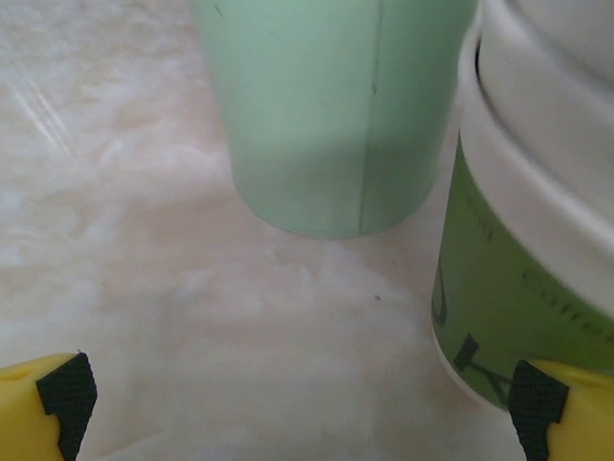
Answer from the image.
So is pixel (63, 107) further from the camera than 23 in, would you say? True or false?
false
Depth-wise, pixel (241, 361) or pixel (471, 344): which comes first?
pixel (471, 344)
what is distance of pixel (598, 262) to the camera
around 2.6 in
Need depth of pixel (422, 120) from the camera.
around 5.9 in
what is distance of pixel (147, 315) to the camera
around 6.9 in
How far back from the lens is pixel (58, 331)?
around 6.8 in
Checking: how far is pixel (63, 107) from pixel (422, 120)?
around 9.0 in
